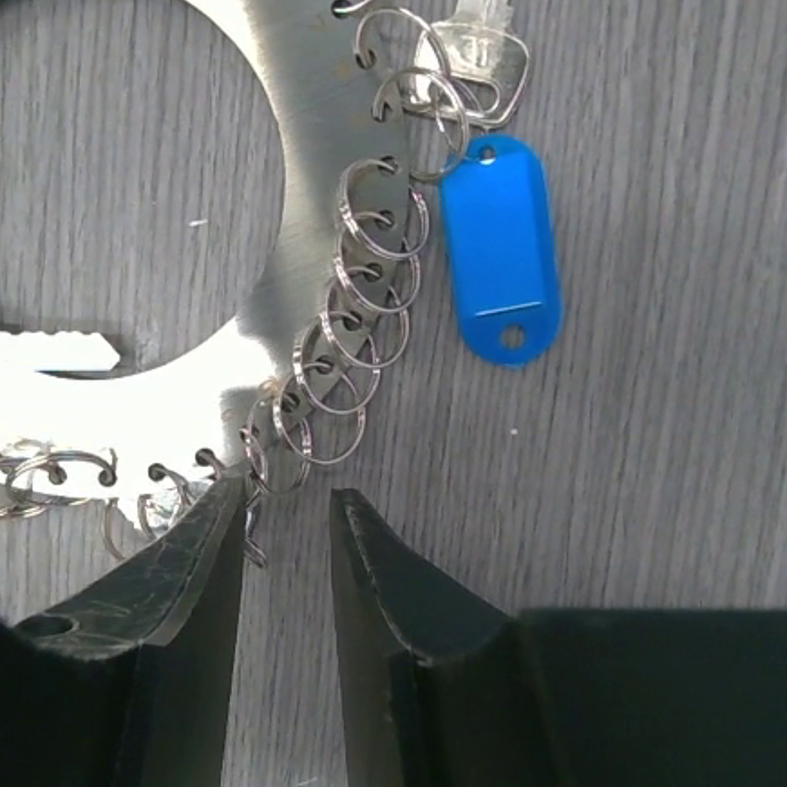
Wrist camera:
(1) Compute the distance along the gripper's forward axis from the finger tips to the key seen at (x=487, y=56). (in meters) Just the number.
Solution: 0.073
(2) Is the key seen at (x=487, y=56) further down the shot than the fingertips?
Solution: no
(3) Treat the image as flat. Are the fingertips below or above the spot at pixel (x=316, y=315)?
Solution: below
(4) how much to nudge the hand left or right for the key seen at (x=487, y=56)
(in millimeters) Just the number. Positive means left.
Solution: -43
